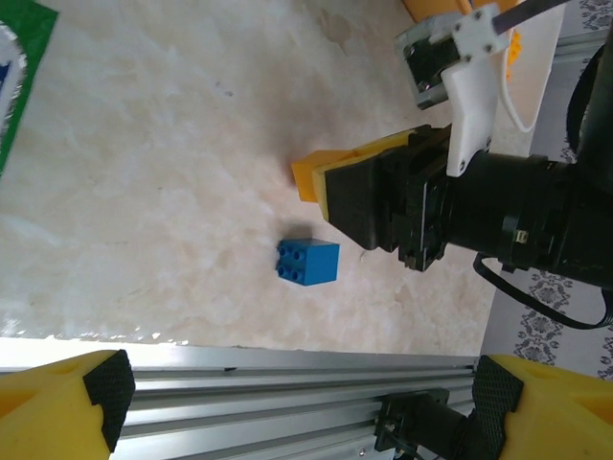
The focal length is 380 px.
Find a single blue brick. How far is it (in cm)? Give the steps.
Location: (308, 262)
Edge pixels: (277, 259), (338, 264)
Apparent size = sqrt((338 - 277)^2 + (264 - 259)^2) = 61 px
Real size: about 5.0 cm
Distance from the camera = focal length * real size / apparent size = 380 * 5.0 / 61 = 31.1 cm
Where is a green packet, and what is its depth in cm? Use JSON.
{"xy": [19, 77], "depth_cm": 16.3}
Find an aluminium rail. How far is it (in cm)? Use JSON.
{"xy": [239, 383], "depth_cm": 31.3}
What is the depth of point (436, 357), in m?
0.578
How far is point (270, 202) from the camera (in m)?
0.297
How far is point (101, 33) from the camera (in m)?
0.198
